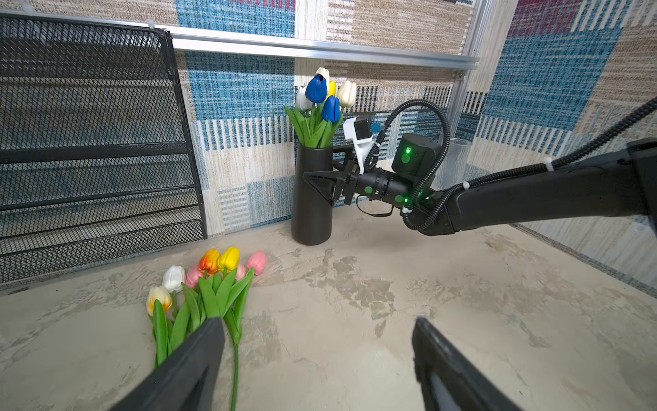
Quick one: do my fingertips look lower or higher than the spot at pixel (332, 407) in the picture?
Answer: higher
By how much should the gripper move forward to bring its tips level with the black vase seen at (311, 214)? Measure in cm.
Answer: roughly 37 cm
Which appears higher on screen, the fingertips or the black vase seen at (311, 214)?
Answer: the black vase seen at (311, 214)
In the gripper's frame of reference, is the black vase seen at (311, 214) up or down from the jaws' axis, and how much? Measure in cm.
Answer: down: 17 cm
